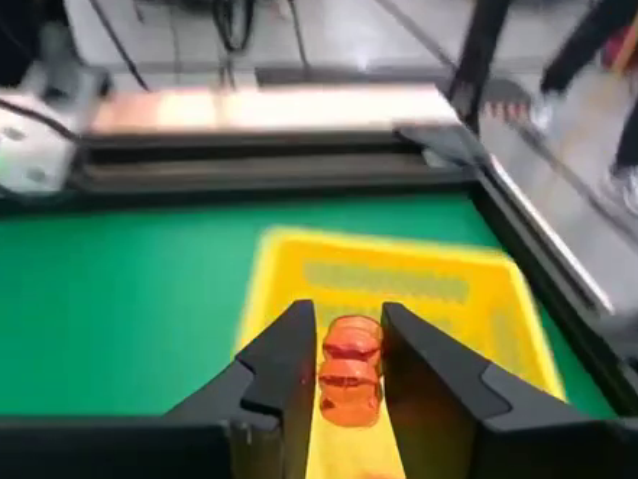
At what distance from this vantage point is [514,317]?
202mm

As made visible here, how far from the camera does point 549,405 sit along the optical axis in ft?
0.20

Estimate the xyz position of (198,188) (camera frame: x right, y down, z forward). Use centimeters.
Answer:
(-8.0, -3.4, 31.0)

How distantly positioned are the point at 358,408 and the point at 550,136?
82.48 inches

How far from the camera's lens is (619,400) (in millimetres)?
224

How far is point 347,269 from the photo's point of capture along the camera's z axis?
22.2 centimetres

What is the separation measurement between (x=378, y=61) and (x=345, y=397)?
2258 mm

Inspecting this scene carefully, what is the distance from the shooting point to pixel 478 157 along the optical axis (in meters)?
0.36

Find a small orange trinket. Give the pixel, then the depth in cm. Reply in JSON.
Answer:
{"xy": [346, 369], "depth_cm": 9.2}

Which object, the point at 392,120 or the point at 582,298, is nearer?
the point at 582,298

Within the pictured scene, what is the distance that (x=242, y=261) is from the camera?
0.29 m

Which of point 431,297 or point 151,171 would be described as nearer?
point 431,297

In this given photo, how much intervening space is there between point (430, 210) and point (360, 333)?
9.73 inches

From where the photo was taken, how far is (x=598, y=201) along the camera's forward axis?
1639 millimetres

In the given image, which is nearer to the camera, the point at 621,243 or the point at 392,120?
the point at 392,120

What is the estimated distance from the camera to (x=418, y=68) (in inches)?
86.86

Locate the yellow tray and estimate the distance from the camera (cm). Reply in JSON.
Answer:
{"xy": [472, 306], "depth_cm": 22.8}

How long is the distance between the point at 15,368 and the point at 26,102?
22.2cm

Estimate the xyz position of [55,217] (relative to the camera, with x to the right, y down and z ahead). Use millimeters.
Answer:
(-171, -14, 295)
